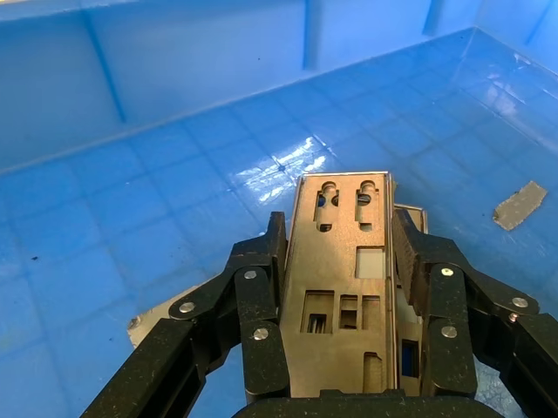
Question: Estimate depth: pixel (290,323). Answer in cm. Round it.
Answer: 14 cm, roughly.

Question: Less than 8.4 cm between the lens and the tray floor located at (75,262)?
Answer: no

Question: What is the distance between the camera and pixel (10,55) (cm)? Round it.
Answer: It's about 18 cm away.

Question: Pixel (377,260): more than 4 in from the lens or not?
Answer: yes

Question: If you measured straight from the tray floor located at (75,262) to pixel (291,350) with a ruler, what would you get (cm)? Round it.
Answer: That's roughly 11 cm.

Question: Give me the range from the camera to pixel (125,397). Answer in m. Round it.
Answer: Depth: 0.08 m.

